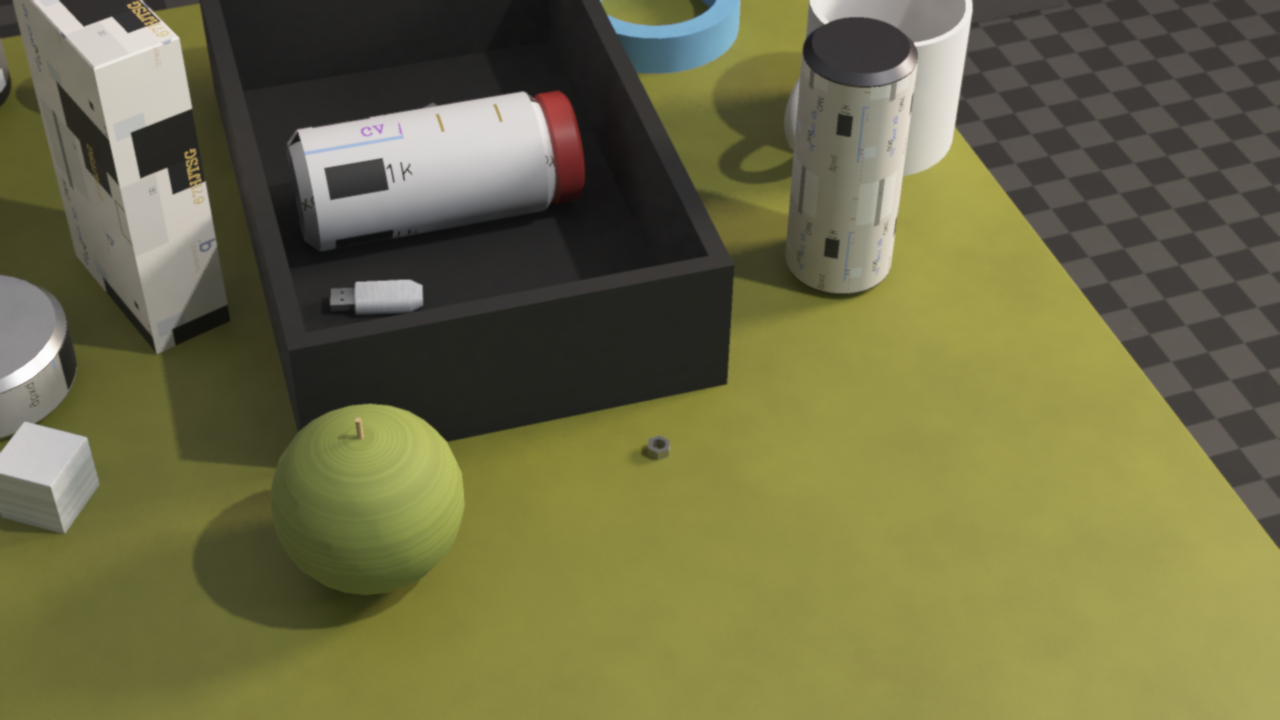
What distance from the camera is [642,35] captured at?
109.0 cm

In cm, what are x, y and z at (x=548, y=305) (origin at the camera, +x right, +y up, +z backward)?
(-4.0, 2.4, -85.7)

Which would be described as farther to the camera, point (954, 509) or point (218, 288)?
point (218, 288)

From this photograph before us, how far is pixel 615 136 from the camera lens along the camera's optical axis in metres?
1.010

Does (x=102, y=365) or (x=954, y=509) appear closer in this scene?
(x=954, y=509)

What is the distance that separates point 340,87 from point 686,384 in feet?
0.989

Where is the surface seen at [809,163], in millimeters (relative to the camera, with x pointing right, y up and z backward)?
(80, 93, -922)

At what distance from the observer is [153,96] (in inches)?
33.36

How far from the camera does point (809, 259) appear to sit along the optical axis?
959 millimetres

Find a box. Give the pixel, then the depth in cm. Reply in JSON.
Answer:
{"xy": [127, 161], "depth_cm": 85.9}

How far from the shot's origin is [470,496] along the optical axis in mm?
873

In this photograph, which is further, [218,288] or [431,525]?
[218,288]

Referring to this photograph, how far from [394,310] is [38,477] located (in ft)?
0.634

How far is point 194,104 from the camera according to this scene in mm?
1080

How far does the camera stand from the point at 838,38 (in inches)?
35.39

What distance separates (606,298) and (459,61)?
294 mm

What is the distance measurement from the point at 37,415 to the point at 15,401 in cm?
1.6

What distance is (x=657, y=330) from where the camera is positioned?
88.8 centimetres

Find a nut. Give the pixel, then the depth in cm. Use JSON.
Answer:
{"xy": [658, 443], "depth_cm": 89.4}
